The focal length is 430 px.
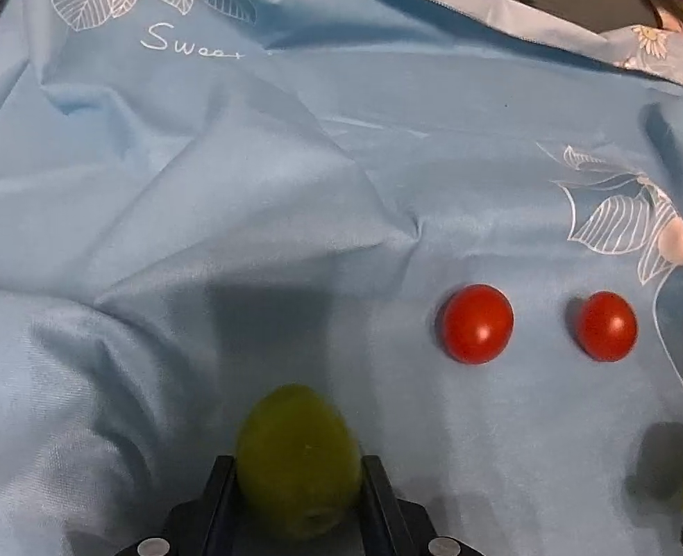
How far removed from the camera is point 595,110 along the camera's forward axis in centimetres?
33.9

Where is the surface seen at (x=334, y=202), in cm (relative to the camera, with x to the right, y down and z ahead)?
(-0.2, -2.7, 15.0)

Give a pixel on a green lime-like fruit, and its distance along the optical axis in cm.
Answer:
[296, 462], 9.0 cm

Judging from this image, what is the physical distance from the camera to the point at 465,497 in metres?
0.12

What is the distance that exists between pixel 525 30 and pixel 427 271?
39.8 cm

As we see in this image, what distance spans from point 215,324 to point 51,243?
97mm

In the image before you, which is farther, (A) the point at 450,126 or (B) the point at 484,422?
(A) the point at 450,126

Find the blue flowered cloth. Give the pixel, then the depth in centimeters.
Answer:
(164, 194), 15.6 centimeters

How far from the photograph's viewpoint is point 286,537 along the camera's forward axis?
9.0cm

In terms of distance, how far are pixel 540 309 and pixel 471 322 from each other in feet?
0.16

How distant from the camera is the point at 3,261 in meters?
0.15

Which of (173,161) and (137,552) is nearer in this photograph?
(137,552)

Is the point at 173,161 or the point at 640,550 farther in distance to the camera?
the point at 173,161

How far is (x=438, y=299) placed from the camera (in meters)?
0.15

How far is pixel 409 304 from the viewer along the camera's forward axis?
5.97 inches

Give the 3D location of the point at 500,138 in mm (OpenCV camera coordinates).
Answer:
(103, -94, 257)

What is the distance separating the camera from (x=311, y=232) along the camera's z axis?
0.14 metres

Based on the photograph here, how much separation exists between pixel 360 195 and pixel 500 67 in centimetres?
32.5

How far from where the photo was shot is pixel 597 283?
0.589 feet
